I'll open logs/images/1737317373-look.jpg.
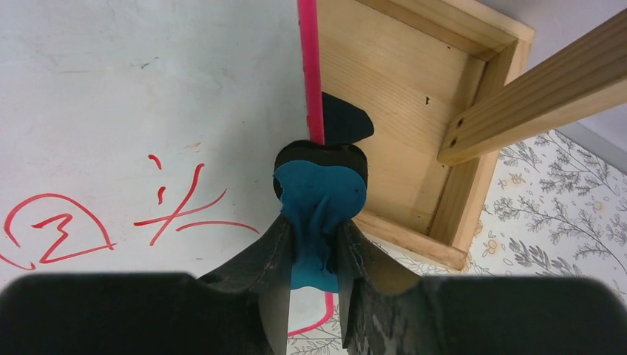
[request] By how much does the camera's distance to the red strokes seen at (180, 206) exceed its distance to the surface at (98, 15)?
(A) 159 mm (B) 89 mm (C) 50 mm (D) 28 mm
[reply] (C) 50 mm
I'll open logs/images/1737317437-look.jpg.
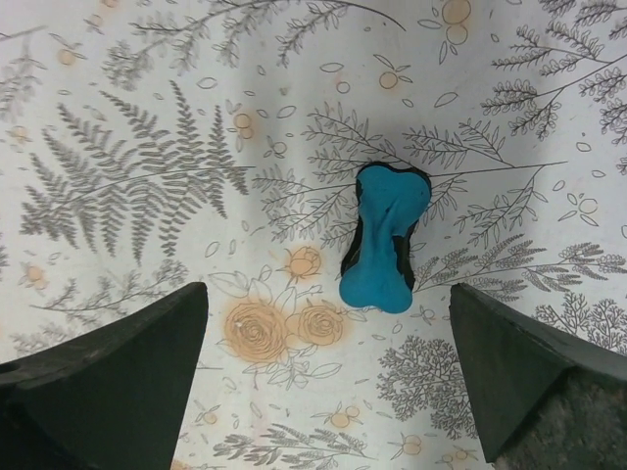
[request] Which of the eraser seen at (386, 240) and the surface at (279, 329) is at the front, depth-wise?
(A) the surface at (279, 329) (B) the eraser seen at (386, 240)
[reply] (B) the eraser seen at (386, 240)
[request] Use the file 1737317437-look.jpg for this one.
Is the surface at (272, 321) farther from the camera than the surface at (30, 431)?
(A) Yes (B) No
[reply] (A) Yes
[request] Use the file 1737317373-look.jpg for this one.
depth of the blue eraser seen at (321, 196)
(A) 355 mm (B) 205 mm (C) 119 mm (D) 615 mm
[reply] (C) 119 mm
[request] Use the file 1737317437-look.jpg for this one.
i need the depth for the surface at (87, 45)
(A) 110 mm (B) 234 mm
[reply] (B) 234 mm
